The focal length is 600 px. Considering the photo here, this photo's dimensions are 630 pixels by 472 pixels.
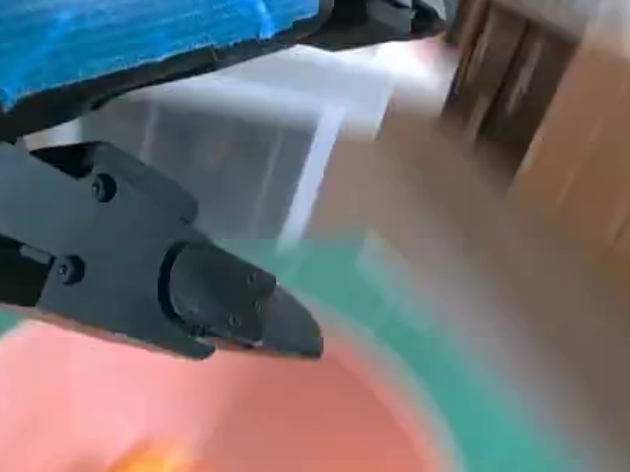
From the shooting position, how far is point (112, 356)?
0.29 meters

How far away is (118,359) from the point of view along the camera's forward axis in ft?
0.96

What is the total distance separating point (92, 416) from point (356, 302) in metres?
0.32

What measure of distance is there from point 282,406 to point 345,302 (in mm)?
243

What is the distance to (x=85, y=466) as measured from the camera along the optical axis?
0.29 metres

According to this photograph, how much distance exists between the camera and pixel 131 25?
60 mm

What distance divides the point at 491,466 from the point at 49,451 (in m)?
0.31

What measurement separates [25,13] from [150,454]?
296 millimetres

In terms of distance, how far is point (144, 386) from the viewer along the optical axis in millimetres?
308

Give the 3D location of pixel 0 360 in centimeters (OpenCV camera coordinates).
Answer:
(-11.9, 4.7, 23.4)

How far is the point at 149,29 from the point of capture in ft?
0.20

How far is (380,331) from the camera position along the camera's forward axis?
0.55m

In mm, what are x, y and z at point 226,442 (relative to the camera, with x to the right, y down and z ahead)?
(-47, 109, 328)

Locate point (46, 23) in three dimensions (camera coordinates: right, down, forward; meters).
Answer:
(-0.025, -0.020, 0.055)

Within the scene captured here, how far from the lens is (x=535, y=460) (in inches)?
18.30

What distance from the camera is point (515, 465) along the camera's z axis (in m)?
0.45
